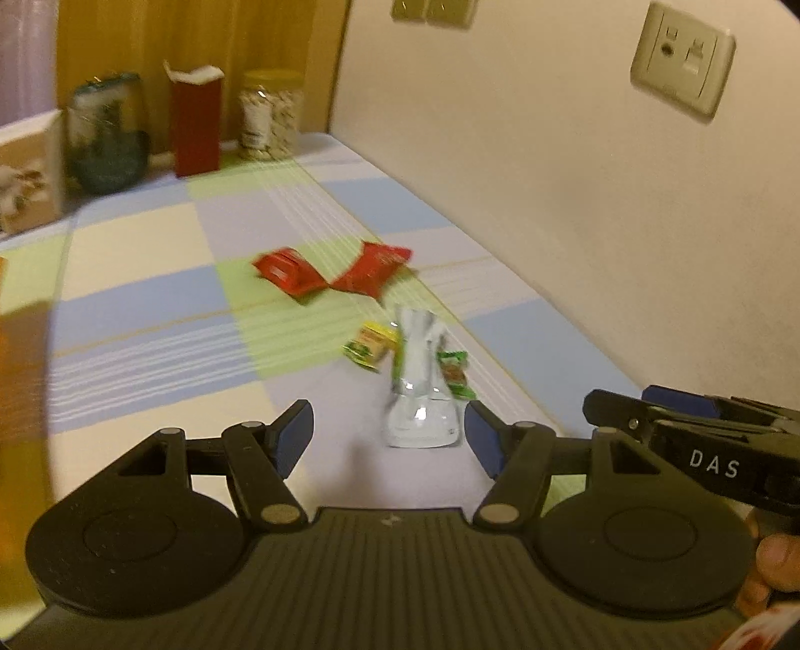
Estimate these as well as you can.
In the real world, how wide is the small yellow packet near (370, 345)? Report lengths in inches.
About 1.1 inches.
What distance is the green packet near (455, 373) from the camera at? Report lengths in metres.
About 0.261 metres.
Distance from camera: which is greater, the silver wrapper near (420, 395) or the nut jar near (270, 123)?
The nut jar.
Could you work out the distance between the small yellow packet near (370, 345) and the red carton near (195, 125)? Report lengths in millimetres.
About 390 millimetres.
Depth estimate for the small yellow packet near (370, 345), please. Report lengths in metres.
About 0.271 metres.
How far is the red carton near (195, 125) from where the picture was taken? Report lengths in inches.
About 15.8 inches.
